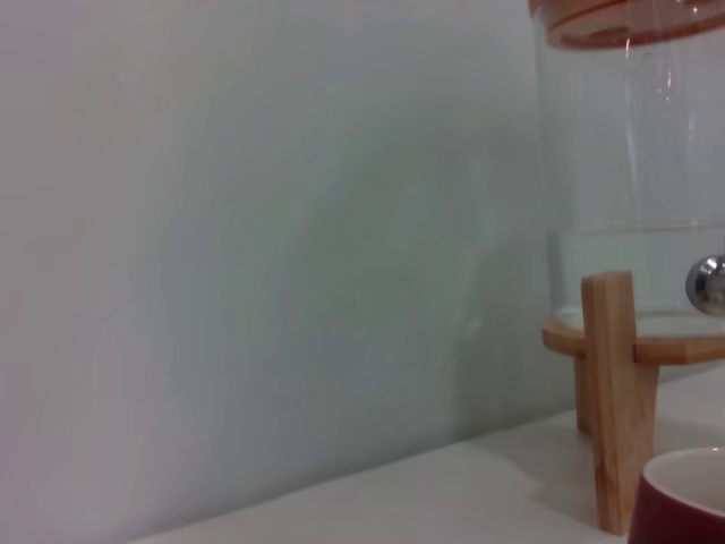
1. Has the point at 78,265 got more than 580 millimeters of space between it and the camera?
no
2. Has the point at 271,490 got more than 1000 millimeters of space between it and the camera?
no
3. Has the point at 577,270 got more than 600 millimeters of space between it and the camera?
no
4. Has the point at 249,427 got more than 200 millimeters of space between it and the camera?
yes
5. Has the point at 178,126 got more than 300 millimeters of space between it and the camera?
yes
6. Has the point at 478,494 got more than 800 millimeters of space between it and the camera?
no
